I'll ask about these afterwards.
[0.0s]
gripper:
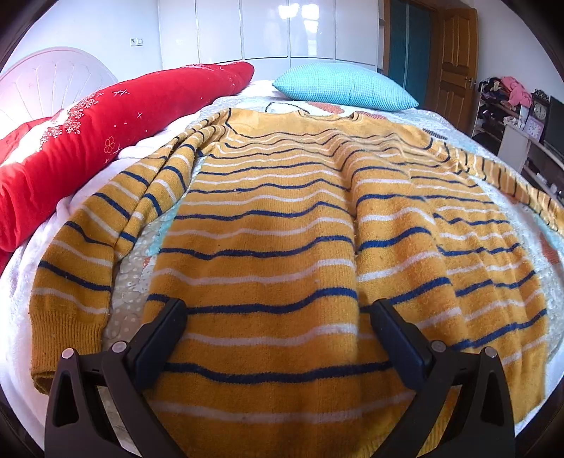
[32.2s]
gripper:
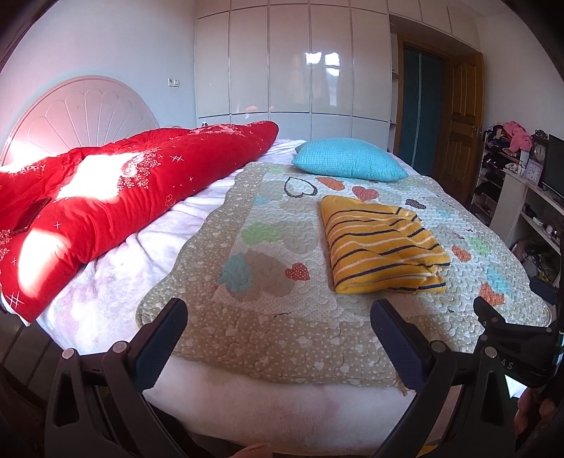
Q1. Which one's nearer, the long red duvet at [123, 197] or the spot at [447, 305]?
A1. spot at [447, 305]

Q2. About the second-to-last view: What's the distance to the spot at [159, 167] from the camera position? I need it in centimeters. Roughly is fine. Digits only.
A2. 20

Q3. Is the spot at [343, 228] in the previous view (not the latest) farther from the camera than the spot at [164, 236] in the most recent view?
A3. nope

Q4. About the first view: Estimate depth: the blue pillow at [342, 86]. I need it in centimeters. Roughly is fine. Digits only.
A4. 48

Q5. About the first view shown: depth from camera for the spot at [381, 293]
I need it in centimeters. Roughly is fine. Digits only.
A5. 12

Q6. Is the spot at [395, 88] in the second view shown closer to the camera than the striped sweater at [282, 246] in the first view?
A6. nope

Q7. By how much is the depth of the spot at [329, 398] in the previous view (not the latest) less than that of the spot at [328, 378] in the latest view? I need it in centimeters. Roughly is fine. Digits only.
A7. 13

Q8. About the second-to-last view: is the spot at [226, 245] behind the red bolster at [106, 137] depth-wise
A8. nope

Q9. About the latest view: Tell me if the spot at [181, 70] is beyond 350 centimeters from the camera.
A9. nope

